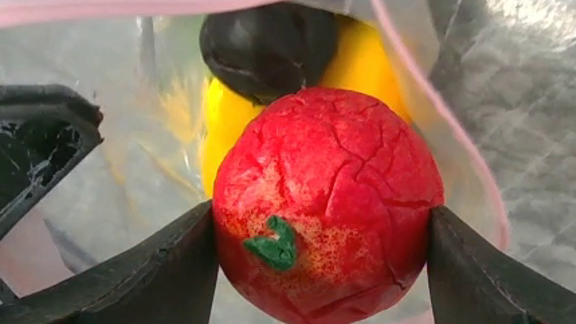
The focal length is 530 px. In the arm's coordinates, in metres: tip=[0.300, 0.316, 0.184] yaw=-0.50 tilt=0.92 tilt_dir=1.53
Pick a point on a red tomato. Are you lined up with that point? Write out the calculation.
Red tomato: at (326, 210)
Spot straight below the gripper: (322, 217)
Gap right in the image ≈ 0.015 m
Gap up in the image ≈ 0.007 m
Image right, in the arm's axes = (cos(yaw), sin(yaw)) = (cos(-0.50), sin(-0.50)) = (0.878, -0.479)
Image up, in the arm's axes = (-sin(yaw), cos(yaw)) = (0.479, 0.878)
Move = gap right × image right + gap up × image up = 0.015 × (0.878, -0.479) + 0.007 × (0.479, 0.878) = (0.017, -0.001) m
Target = tip + move = (0.300, 0.316) + (0.017, -0.001) = (0.317, 0.315) m
Length of the move = √(0.017² + (-0.001)²) = 0.017 m
Lined up (within 0.02 m)? 0.017 < 0.02, so yes
